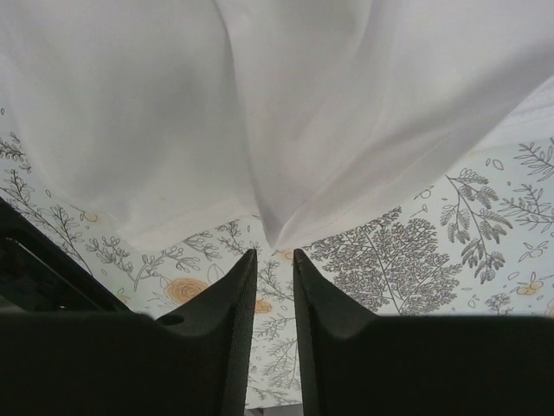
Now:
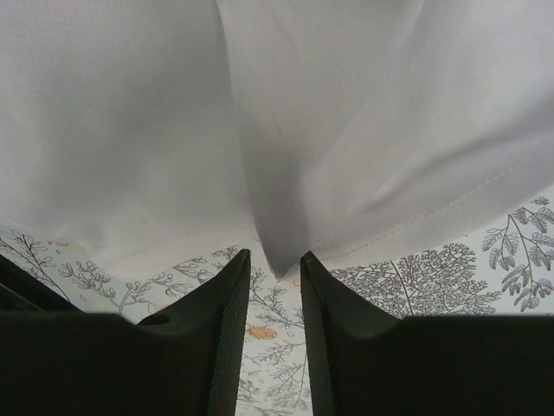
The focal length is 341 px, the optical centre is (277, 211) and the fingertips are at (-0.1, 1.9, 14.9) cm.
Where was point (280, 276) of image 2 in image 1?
[275, 250]
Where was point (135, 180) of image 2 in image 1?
[158, 162]
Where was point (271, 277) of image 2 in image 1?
[266, 251]
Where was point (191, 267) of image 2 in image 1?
[199, 241]
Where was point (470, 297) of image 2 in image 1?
[436, 270]
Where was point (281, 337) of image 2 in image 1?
[276, 311]
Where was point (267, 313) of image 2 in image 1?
[263, 286]
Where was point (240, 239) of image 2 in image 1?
[241, 214]
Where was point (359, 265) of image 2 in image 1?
[338, 235]
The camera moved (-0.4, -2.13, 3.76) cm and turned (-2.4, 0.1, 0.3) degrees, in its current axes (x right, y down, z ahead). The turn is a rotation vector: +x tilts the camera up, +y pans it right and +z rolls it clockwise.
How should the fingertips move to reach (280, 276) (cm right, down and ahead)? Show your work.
Same point in image 1: (275, 250)
Lens distortion: small
Corrected for the turn = (275, 250) rotated by (2.4, -0.1, -0.3) degrees = (275, 236)
Disparity in y = 236 - 276 = -40 px
Pixels from centre = 236 - 211 = 25 px
Depth = (focal length × move down - pixels from centre × move ahead) / disparity = (341 × (-2.13) - 25 × 3.76) / (-40) = (-726.33 - 94) / (-40) = -820.33 / (-40) = 20.5 cm
Right of the camera = (x - centre x) × depth / focal length = (280 - 277) × 20.5 / 341 = 0.2 cm
Down from the camera = (y - centre y) × depth / focal length = (276 - 211) × 20.5 / 341 = 3.9 cm
From the fingertips = (right, down, depth) - fingertips = (0.2, 3.9, 20.5) - (-0.1, 1.9, 14.9) = (0.3, 2.0, 5.6) cm
Between the fingers? no
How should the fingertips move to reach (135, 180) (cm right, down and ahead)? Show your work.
Same point in image 1: (158, 162)
Lens distortion: small
Corrected for the turn = (158, 162) rotated by (2.4, -0.1, -0.3) degrees = (156, 148)
Disparity in y = 148 - 180 = -32 px
Pixels from centre = 148 - 211 = -63 px
Depth = (focal length × move down - pixels from centre × move ahead) / disparity = (341 × (-2.13) - (-63) × 3.76) / (-32) = (-726.33 - (-236.88)) / (-32) = -489.45 / (-32) = 15.3 cm
Right of the camera = (x - centre x) × depth / focal length = (135 - 277) × 15.3 / 341 = -6.4 cm
Down from the camera = (y - centre y) × depth / focal length = (180 - 211) × 15.3 / 341 = -1.4 cm
From the fingertips = (right, down, depth) - fingertips = (-6.4, -1.4, 15.3) - (-0.1, 1.9, 14.9) = (-6.3, -3.3, 0.4) cm
Between the fingers? no
